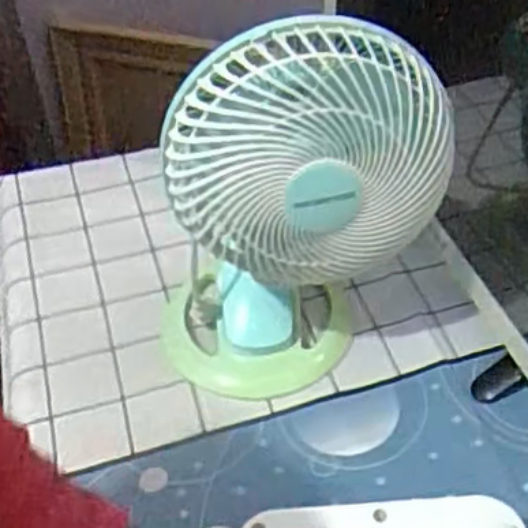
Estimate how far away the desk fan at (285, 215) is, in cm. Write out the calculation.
Opposite edges: (302, 14), (302, 389)
True size ≈ 30.4 cm
Size in pixels = 389 − 14 = 375 px
Focal length ≈ 830 px
Depth = focal length × true size / size in pixels = 830 × 30.4 / 375 = 67.3 cm
